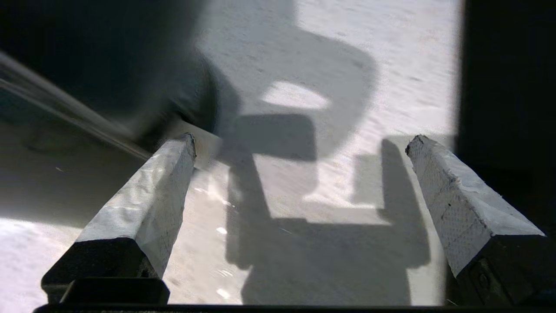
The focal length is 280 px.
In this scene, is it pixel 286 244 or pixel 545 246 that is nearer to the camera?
pixel 545 246

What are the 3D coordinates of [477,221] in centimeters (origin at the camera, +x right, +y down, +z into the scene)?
(5.7, 1.8, 8.0)

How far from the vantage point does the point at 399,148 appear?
0.153 metres

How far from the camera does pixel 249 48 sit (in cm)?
18.8

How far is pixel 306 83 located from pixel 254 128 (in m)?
0.043

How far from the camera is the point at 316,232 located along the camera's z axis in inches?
5.86

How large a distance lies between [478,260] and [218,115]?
0.147 m

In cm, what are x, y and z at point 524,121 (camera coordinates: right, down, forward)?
(12.6, -2.0, 14.2)

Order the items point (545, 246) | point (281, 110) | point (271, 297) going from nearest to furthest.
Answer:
point (545, 246)
point (271, 297)
point (281, 110)

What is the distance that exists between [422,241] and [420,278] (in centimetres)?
1.7

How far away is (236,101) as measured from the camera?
178 millimetres

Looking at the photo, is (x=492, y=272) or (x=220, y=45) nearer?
(x=492, y=272)

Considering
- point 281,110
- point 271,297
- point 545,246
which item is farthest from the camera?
point 281,110

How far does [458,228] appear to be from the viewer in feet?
0.294

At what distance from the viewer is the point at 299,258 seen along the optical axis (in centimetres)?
14.7

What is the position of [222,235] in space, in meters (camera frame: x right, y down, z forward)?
(-0.031, 0.042, 0.156)

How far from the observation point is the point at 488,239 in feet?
0.247

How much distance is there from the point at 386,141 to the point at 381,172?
0.018m

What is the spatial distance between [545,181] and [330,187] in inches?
4.02

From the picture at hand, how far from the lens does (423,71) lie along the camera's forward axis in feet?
0.535

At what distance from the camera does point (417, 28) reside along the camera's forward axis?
0.171 metres

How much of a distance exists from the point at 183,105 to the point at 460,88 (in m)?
0.163

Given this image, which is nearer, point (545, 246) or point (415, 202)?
point (545, 246)
